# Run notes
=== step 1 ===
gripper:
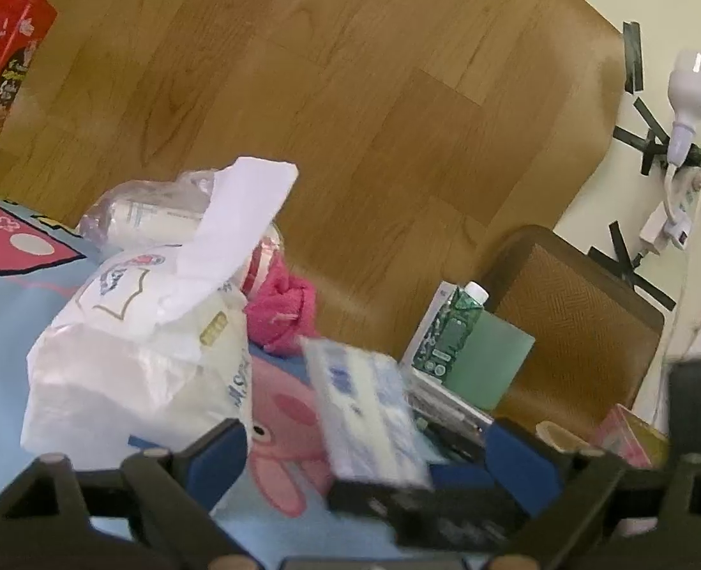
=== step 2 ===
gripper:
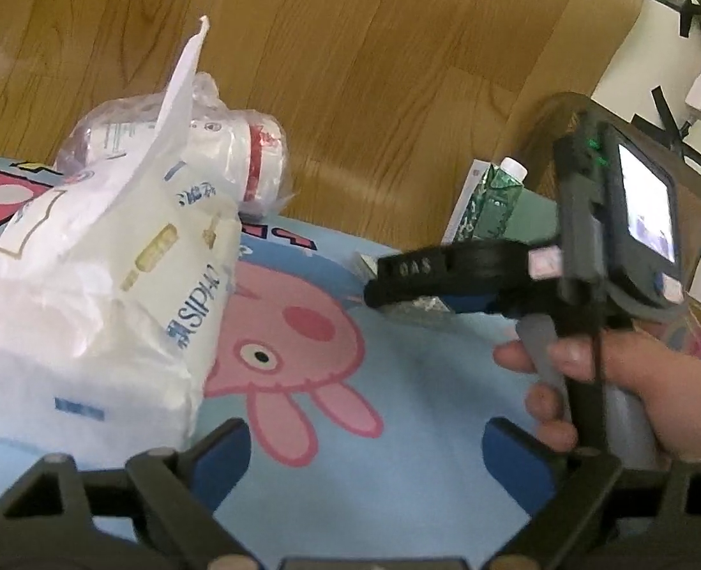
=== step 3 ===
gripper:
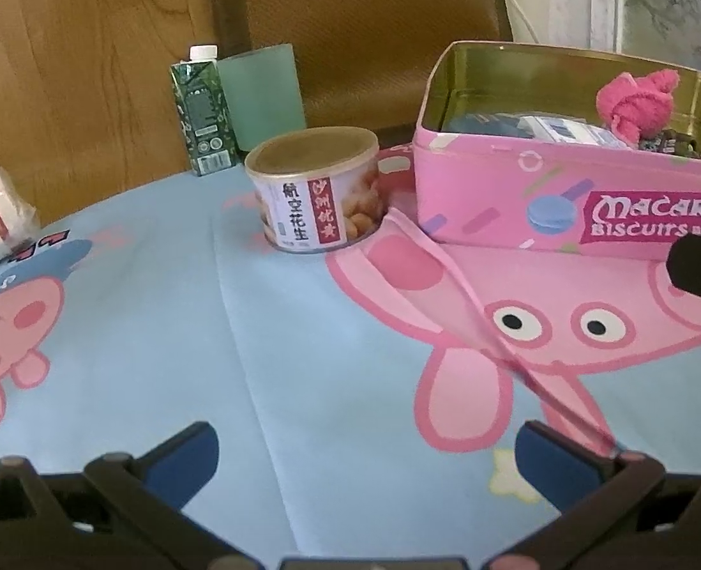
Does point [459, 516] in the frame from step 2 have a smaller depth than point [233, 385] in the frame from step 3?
Yep.
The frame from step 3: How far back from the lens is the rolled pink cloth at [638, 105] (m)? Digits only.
0.311
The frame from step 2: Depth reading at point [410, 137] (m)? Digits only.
0.476
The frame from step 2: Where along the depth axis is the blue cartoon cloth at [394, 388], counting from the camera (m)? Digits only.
0.240
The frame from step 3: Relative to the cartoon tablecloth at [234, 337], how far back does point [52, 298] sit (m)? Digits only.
0.062
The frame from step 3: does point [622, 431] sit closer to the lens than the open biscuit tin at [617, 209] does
Yep.
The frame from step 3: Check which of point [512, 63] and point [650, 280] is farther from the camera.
point [512, 63]
